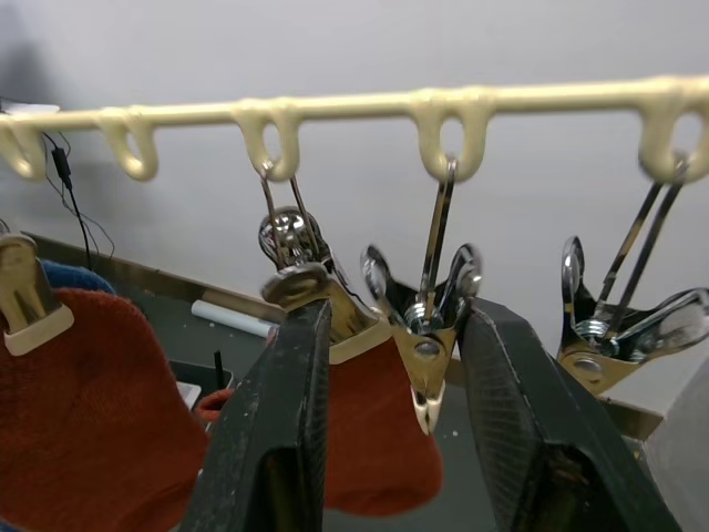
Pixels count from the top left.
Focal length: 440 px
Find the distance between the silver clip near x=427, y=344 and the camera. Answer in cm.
10.3 centimeters
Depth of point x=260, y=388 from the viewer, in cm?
6.9 centimeters
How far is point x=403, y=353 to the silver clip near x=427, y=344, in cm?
1.0 centimeters
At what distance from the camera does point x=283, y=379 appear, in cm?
7.0 centimeters
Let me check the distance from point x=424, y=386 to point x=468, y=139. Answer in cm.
6.9 centimeters
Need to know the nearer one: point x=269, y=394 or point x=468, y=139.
Point x=269, y=394
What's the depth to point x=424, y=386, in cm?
12.3 centimeters
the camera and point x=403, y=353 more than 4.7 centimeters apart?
Yep
